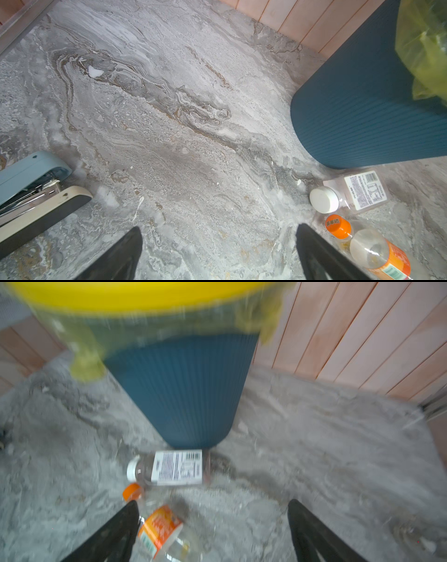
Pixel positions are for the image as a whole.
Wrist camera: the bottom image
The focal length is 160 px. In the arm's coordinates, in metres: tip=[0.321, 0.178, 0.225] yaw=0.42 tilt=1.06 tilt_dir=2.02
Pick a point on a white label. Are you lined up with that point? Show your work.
White label: pixel (176, 468)
Where the gripper would land if lowered straight down: (217, 523)
Offset right in the image ~ -0.074 m
Offset up in the image ~ 0.082 m
Image right, in the arm's axes = (cos(yaw), sin(yaw)) = (cos(0.42), sin(0.42)) = (0.913, 0.408)
Image up, in the arm's axes = (-sin(yaw), cos(yaw)) = (-0.408, 0.913)
Move = offset right * image right + offset up * image up = -0.074 * (0.913, 0.408) + 0.082 * (-0.408, 0.913) = (-0.101, 0.045) m
Target = tip + move = (0.321, 0.178) + (-0.101, 0.045) = (0.220, 0.223) m
Distance to move = sqrt((-0.101)**2 + 0.045**2) = 0.111 m
Lined up (within 0.02 m)? 0.111 >= 0.02, so no
